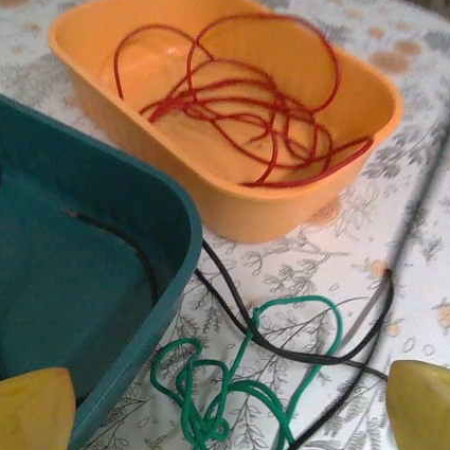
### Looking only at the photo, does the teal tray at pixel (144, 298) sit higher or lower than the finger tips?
Higher

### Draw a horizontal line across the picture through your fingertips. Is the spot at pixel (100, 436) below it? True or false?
True

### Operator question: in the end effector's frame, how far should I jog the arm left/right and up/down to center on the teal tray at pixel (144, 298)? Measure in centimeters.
4.8 to the left, 6.9 down

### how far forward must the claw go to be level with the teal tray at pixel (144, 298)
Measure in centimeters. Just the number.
13.4

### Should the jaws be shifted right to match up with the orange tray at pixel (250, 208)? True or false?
True

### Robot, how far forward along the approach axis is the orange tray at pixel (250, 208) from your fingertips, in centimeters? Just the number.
14.4

